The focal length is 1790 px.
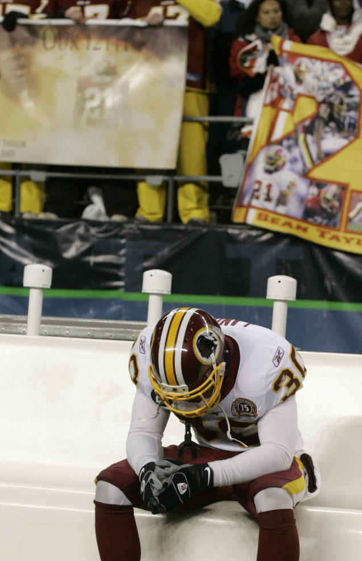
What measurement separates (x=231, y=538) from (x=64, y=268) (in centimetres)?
658

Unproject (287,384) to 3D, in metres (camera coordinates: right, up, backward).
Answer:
(0.30, -0.29, -5.06)

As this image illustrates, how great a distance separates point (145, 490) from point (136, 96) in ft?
21.9

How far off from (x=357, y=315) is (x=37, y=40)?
279 cm

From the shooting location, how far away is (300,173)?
10.8 metres

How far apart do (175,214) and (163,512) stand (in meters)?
7.87

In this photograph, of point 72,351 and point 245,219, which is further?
point 245,219

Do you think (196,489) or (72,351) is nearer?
(196,489)

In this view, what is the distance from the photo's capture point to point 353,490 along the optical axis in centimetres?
632

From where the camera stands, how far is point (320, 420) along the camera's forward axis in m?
6.63

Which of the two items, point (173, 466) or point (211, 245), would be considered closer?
point (173, 466)

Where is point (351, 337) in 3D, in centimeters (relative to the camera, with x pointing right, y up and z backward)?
(102, -34, -1066)

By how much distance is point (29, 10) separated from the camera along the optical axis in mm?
11969

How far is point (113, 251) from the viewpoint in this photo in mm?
11414

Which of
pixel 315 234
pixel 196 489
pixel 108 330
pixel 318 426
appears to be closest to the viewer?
pixel 196 489

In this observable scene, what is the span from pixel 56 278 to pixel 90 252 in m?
0.32

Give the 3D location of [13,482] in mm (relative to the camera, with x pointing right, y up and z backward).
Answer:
(-588, -708, -6276)

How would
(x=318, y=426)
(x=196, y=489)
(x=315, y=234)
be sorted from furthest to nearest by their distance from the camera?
(x=315, y=234)
(x=318, y=426)
(x=196, y=489)

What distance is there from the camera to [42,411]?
700cm

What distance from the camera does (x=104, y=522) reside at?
198 inches

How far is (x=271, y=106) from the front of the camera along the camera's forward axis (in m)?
11.1

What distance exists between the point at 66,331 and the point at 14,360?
99cm

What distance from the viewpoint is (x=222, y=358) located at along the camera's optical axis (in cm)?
495
